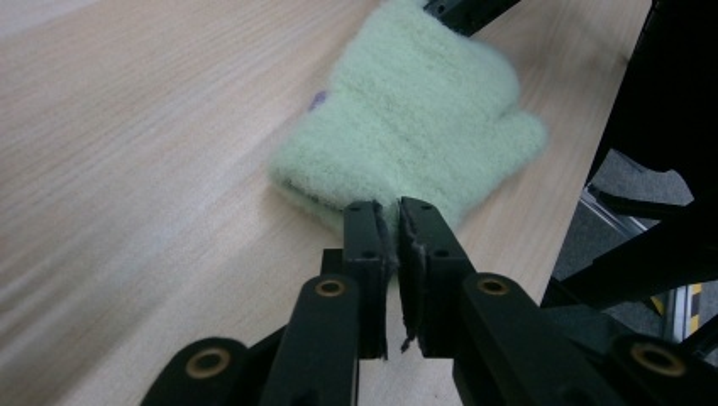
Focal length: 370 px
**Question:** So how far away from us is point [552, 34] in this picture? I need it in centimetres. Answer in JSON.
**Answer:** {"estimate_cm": 22.3}

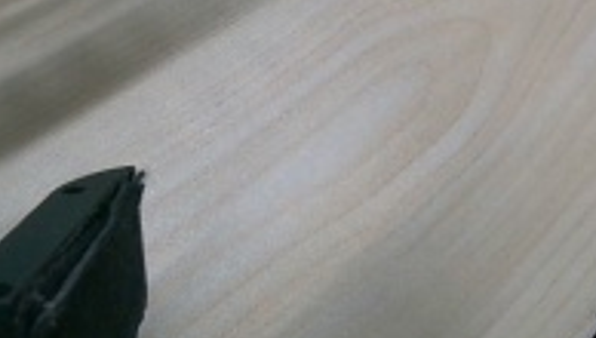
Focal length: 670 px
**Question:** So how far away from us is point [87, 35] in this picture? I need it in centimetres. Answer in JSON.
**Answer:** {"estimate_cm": 13.8}

